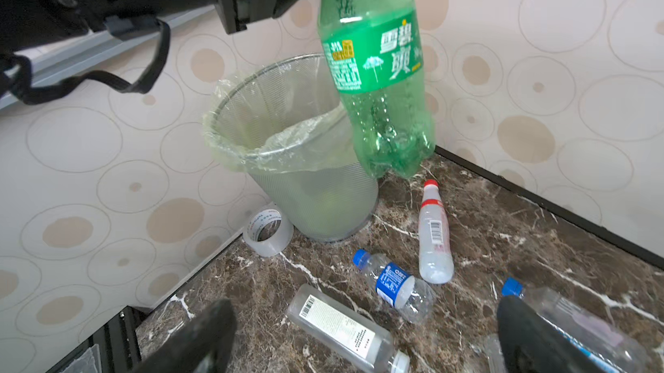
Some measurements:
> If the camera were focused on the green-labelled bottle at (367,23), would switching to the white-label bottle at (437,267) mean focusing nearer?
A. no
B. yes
A
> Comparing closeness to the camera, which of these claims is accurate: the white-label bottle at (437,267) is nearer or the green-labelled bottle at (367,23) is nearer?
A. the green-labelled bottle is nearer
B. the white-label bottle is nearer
A
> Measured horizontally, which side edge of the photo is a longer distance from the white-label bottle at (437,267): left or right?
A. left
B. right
A
